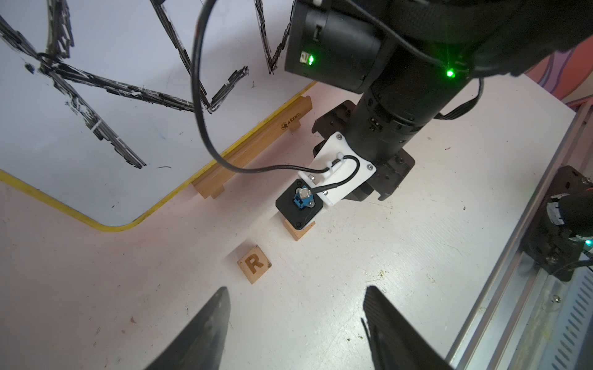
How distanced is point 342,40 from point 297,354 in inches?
11.70

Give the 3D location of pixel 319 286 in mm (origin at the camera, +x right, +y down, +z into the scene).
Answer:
(30, 128, 271)

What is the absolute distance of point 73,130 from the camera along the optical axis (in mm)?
160

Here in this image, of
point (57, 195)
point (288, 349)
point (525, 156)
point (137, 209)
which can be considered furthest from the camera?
point (525, 156)

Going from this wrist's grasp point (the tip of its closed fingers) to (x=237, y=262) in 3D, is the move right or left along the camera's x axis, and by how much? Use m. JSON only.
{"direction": "left", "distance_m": 0.069}

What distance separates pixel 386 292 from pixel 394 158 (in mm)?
175

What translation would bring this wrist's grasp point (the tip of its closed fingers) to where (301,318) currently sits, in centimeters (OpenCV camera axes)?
(0.6, 10.9, 16.2)

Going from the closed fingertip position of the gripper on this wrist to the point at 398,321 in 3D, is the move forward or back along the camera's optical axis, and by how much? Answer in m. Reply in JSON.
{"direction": "back", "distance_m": 0.024}

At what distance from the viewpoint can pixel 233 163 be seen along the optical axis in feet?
0.84

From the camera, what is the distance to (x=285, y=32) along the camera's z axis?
0.819 ft

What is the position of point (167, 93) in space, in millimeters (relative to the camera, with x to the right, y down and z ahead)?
(-120, -77, 192)

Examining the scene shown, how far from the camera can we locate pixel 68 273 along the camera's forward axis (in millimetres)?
244

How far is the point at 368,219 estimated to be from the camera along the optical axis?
309 mm

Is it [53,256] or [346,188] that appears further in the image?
[53,256]

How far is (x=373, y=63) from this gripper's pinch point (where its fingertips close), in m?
0.14

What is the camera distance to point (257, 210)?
29.5 centimetres

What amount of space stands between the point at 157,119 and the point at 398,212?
1.077ft

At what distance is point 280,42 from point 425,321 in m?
0.38

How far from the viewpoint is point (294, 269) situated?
10.81 inches

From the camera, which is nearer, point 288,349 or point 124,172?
point 124,172

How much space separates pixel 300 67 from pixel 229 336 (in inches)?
10.88

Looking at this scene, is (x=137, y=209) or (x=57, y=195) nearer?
(x=57, y=195)

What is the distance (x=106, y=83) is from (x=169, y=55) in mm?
53

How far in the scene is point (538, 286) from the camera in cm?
30.3

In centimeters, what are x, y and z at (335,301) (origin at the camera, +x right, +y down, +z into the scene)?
(5.0, 14.4, 26.8)

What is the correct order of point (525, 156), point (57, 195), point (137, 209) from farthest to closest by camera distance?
1. point (525, 156)
2. point (137, 209)
3. point (57, 195)

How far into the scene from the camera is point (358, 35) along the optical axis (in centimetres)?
12.5
